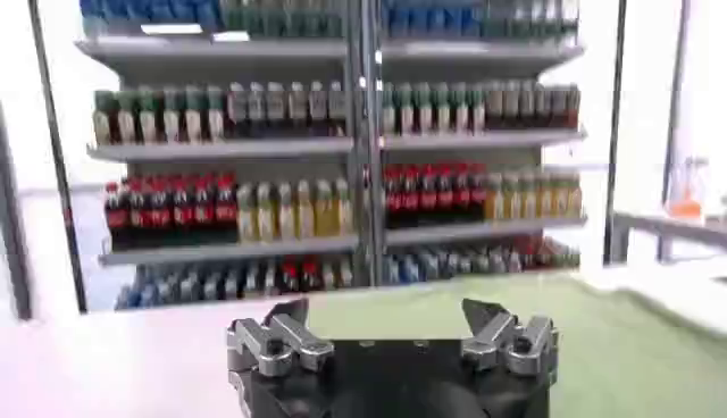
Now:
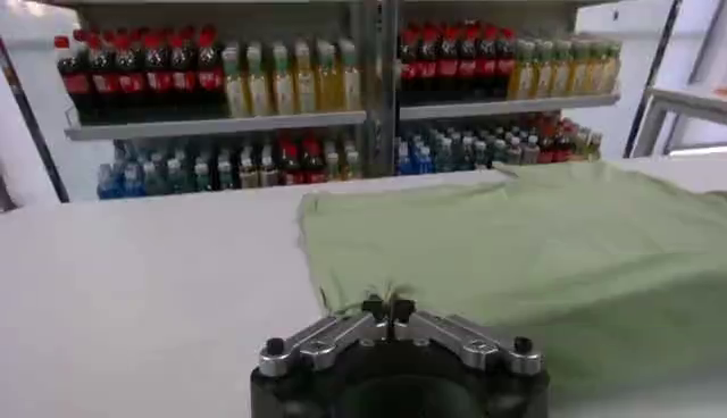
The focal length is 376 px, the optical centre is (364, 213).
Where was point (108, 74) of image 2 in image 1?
[143, 210]
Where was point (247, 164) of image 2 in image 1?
[251, 284]
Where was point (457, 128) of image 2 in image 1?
[444, 248]
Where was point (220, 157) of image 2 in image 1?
[228, 279]
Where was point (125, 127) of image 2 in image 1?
[149, 253]
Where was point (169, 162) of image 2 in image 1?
[183, 284]
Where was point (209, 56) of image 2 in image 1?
[226, 195]
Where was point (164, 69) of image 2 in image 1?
[188, 206]
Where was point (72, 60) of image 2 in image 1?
[116, 200]
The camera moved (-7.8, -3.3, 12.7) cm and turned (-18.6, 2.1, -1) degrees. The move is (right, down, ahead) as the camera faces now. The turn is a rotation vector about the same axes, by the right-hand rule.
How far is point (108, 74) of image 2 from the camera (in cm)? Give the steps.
In image 1: (143, 210)
Lens distortion: small
Without the rotation = (143, 210) rotated by (18.6, -2.1, 1) degrees = (111, 77)
Parallax in x = 111 - 108 = 3 px, too small to triangulate
Depth by eye ≈ 104.8 cm
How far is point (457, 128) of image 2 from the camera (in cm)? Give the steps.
In image 1: (444, 248)
Lens distortion: small
Without the rotation = (444, 248) rotated by (18.6, -2.1, 1) degrees = (432, 126)
Parallax in x = 432 - 457 = -25 px
Pixels from centre = 432 - 364 = 68 px
Depth = (focal length * move right - pixels from centre * move ahead) / parallax = (376 * (-7.8) - 68 * 12.7) / (-25) = (-2932.8 - 863.6) / (-25) = -3796.4 / (-25) = 151.9 cm
